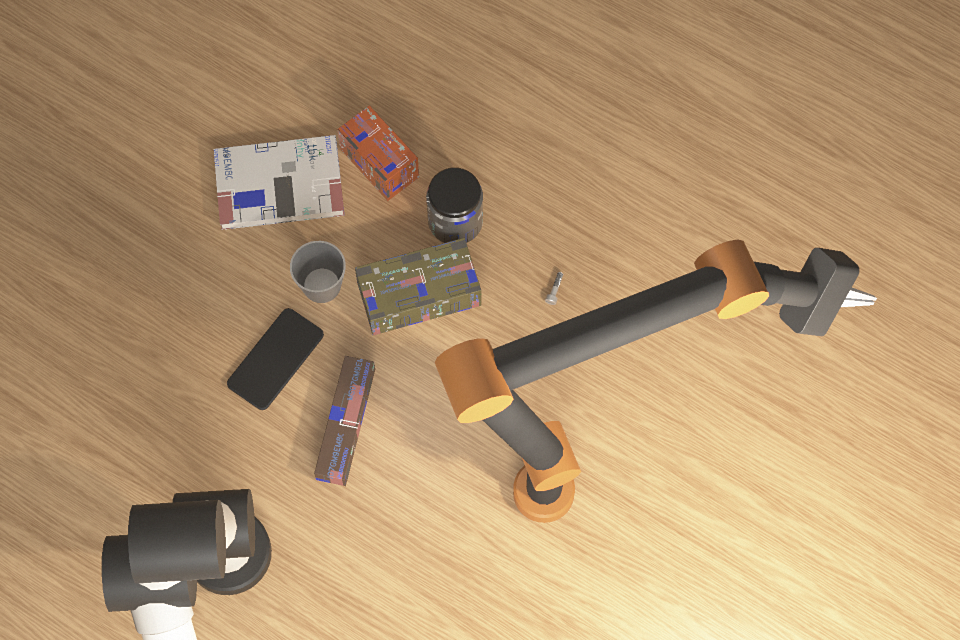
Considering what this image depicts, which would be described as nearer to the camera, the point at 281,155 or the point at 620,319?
the point at 620,319

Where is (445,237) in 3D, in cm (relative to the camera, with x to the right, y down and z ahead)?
(-5.5, -13.1, 290.5)

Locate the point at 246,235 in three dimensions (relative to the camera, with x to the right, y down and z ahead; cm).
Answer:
(-37.4, -13.5, 294.0)

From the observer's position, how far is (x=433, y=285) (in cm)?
283.8

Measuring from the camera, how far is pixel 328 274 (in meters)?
2.91

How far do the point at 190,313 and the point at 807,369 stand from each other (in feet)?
3.19

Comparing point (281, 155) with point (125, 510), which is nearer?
point (125, 510)

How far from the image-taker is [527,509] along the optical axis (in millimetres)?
2741

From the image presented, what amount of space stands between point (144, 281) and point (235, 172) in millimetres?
229

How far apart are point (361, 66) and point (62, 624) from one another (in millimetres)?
1025

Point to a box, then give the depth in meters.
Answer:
(345, 421), 2.788 meters

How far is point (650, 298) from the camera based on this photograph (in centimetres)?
226.5

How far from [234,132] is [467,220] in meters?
0.44

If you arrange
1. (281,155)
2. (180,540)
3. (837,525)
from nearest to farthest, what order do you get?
(180,540) → (837,525) → (281,155)

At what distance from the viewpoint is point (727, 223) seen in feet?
9.67

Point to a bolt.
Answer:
(552, 295)

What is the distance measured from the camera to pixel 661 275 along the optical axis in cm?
291.4

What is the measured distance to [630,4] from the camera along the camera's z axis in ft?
10.14

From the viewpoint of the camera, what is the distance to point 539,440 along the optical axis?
2.43m
